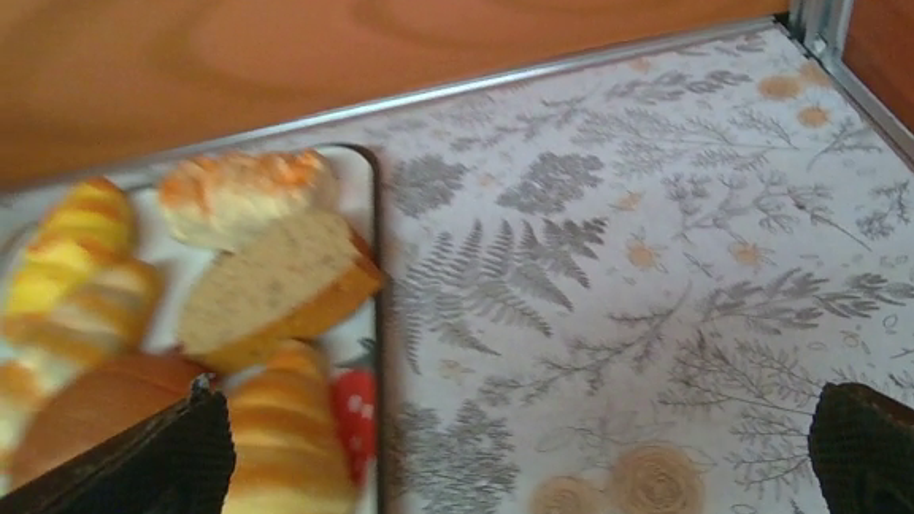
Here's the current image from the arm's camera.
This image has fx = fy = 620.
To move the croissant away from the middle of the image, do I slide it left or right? left
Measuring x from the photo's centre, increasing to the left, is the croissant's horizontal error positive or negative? positive
